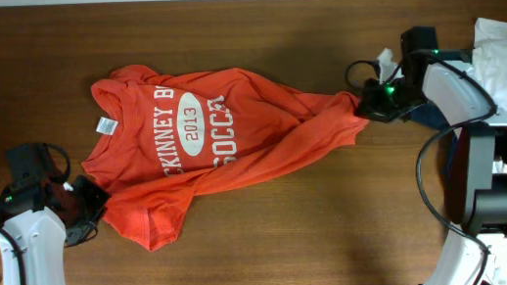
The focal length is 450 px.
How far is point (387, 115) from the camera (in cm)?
85.8
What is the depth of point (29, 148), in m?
0.630
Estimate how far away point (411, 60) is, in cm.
71.5
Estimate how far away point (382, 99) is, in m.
0.842
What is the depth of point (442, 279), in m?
0.640
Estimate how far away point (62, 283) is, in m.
0.500
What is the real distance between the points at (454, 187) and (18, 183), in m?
0.577
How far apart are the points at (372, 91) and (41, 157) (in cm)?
57.6
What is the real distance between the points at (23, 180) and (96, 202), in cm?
13.8
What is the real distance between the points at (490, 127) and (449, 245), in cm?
18.1
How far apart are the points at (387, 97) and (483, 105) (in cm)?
26.7
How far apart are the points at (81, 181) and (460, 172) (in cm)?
57.5
